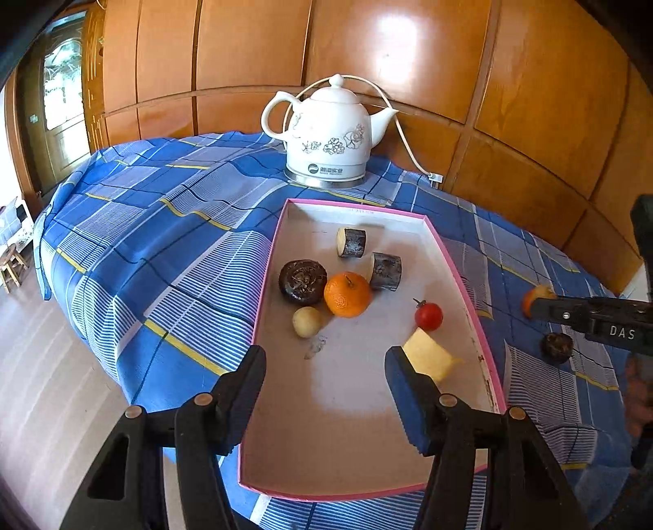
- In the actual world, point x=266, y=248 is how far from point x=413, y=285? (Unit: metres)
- 0.163 metres
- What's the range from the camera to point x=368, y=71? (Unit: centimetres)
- 39.0 centimetres
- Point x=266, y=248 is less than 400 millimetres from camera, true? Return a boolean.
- true
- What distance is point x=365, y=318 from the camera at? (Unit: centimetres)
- 22.1 centimetres
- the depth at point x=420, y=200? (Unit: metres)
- 0.399 metres
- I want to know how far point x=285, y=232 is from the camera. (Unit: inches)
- 11.2 inches
